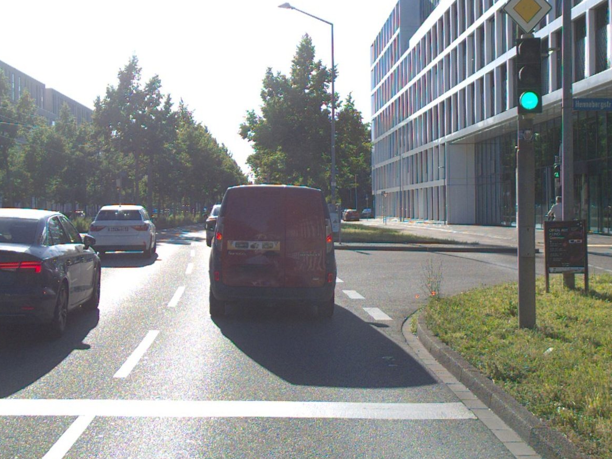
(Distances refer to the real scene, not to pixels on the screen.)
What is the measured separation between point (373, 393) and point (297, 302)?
13.5 feet

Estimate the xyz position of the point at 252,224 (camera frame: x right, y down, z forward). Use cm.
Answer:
(-69, -6, 1097)

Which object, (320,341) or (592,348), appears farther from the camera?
(320,341)

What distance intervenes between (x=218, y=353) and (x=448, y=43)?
64385mm

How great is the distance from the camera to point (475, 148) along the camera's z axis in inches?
2746

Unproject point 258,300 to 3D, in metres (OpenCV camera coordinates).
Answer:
(-0.62, 0.87, 10.91)

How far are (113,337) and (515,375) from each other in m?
4.82

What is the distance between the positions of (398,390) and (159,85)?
4980cm

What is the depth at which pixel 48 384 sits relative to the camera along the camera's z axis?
7.20 metres

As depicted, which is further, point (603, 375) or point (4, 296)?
point (4, 296)

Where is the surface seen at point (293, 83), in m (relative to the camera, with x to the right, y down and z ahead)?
(-0.79, -9.11, 55.08)

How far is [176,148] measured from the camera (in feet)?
211

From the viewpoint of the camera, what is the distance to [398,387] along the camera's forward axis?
724 centimetres

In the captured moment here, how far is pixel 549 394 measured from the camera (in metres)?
6.36

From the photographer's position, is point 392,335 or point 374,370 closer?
point 374,370

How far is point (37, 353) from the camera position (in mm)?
8706

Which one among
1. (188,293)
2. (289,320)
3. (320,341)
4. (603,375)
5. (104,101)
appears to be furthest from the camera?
(104,101)

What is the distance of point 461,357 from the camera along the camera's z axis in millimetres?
7960

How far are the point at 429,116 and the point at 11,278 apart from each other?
71.9 meters

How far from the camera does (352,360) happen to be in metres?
8.44

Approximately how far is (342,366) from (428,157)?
234 ft

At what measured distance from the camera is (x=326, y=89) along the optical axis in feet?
177

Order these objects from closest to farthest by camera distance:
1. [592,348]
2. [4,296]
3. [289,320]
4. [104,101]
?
[592,348] → [4,296] → [289,320] → [104,101]
